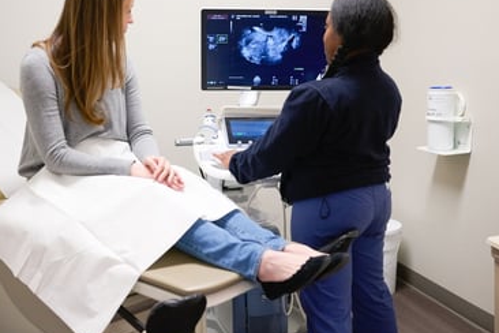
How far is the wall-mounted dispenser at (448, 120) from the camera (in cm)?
216.8
